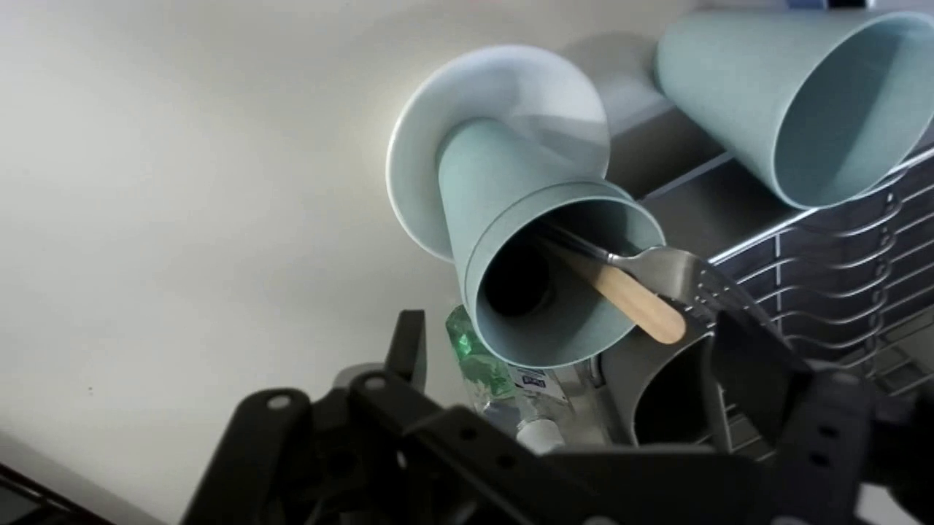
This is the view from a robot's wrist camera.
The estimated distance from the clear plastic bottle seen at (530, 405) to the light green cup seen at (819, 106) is 22.9 cm.
